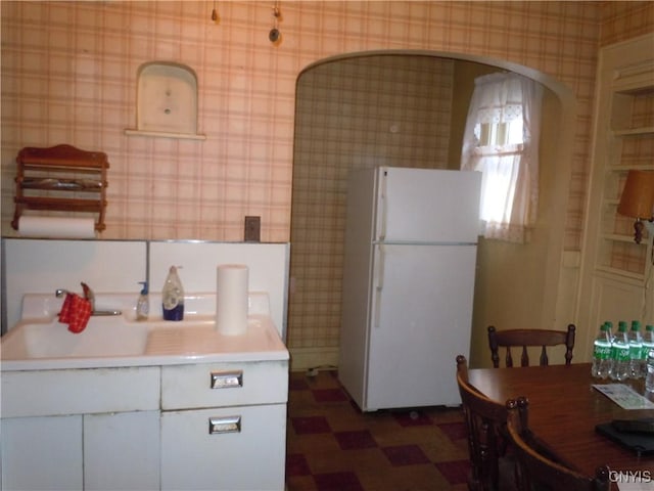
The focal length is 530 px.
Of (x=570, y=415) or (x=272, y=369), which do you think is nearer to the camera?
(x=570, y=415)

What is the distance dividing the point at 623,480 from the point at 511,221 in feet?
7.92

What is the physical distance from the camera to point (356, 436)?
3133 mm

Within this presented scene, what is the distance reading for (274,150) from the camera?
251 cm

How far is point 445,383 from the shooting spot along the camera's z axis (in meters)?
3.48

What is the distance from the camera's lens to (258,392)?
200 cm

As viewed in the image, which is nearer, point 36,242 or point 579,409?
point 579,409

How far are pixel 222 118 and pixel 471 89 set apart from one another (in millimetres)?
2295

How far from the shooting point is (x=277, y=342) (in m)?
2.11

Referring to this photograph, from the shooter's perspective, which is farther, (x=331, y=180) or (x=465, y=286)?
(x=331, y=180)

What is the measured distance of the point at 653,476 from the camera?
1301 millimetres

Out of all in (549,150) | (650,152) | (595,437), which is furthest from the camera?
(549,150)

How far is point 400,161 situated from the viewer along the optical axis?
166 inches

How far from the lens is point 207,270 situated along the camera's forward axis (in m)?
2.47

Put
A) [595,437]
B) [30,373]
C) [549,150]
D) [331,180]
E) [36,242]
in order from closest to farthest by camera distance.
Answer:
1. [595,437]
2. [30,373]
3. [36,242]
4. [549,150]
5. [331,180]

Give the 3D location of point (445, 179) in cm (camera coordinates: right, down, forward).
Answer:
(74, -41, 332)

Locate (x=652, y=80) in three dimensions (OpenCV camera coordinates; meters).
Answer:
(1.59, -0.81, 2.60)

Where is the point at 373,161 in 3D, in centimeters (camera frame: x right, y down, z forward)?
(36, -66, 416)

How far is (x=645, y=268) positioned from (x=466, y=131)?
168 centimetres

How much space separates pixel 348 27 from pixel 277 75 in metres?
0.42

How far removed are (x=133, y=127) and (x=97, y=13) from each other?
1.60ft

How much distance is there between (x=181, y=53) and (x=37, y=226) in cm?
96

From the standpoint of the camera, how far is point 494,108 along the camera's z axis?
12.0ft
